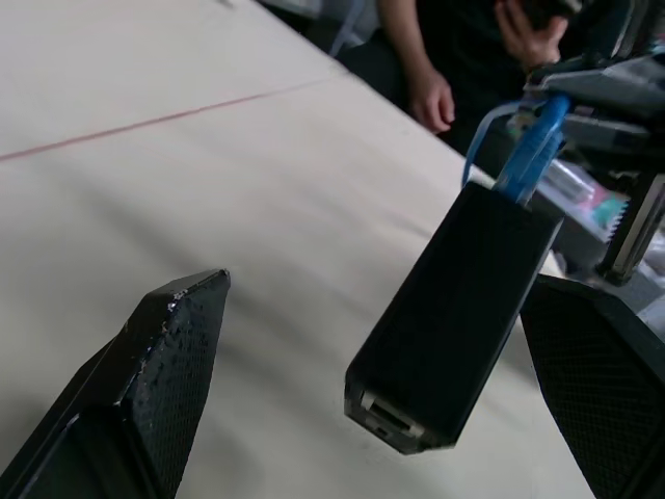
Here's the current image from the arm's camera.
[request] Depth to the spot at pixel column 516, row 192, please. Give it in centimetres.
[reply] 9.4 centimetres
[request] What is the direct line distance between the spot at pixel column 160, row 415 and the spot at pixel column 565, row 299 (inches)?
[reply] 3.0 inches
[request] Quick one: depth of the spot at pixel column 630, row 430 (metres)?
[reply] 0.063 metres
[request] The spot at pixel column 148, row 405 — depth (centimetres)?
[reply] 6.0 centimetres
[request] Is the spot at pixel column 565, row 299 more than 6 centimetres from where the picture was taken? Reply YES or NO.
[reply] YES
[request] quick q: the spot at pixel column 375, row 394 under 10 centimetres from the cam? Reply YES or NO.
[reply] YES
